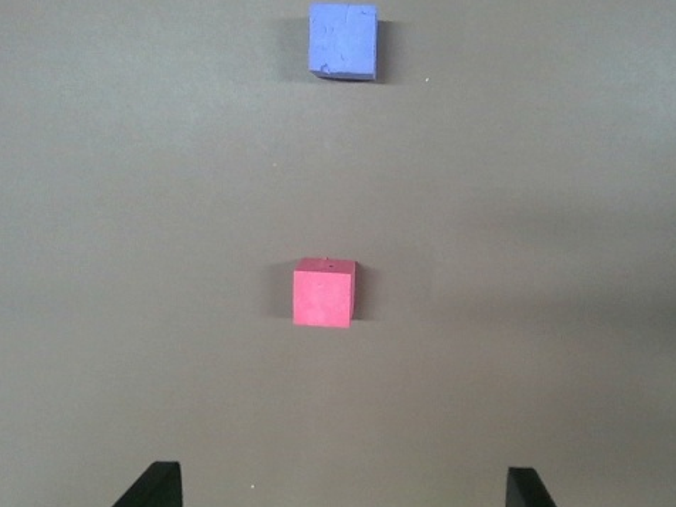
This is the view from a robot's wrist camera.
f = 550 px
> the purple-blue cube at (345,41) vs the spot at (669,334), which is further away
The spot at (669,334), it's more distant.
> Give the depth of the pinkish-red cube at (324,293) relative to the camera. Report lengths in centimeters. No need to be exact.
It's about 57 cm away.
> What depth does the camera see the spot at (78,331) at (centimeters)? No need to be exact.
It's about 67 cm away.
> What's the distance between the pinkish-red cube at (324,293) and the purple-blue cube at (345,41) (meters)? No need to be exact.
Just about 0.24 m.
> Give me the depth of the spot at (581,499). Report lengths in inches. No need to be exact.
Roughly 26 in.
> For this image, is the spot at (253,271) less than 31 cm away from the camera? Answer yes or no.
No.
